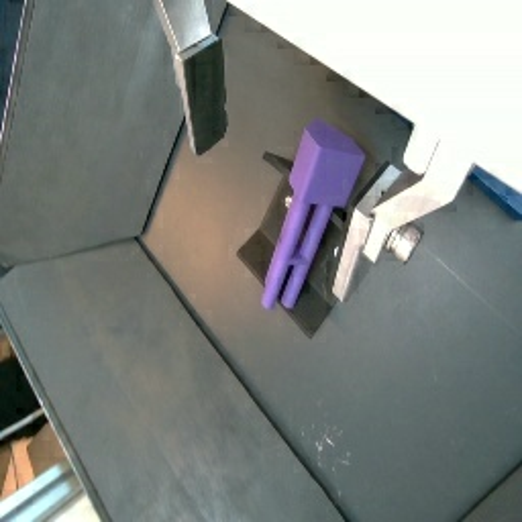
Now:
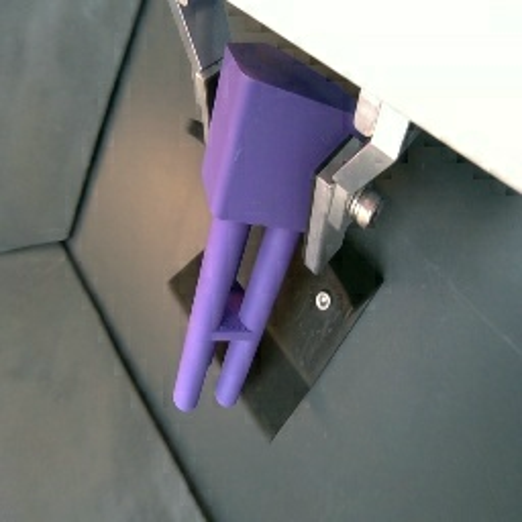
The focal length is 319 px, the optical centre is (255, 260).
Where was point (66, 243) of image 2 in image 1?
[138, 238]
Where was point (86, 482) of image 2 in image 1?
[178, 395]
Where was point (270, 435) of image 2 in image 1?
[309, 334]
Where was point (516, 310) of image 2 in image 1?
[442, 244]
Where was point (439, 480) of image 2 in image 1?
[408, 345]
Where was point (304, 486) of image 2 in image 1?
[329, 371]
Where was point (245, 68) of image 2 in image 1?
[313, 135]
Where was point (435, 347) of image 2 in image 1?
[402, 270]
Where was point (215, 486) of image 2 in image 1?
[266, 389]
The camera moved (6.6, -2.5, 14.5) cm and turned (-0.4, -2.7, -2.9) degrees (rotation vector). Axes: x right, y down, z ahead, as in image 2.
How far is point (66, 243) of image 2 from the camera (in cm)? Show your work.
Same point in image 1: (138, 238)
Lens distortion: small
With the camera's turn undone = (138, 238) rotated by (0.4, 2.7, 2.9) degrees = (156, 231)
Shift in x = 156 − 66 = 90 px
Pixels from centre = 156 − 255 = -99 px
Depth = (focal length × move right − pixels from centre × move ahead) ÷ shift = (319 × 6.6 − (-99) × 14.5) ÷ 90 = (2105.4 − (-1435.5)) ÷ 90 = 3540.9 ÷ 90 = 39.3 cm
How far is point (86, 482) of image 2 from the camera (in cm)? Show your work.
Same point in image 1: (178, 395)
Lens distortion: small, but non-square pixels can throw off triangulation
Estimated depth ≈ 29.6 cm
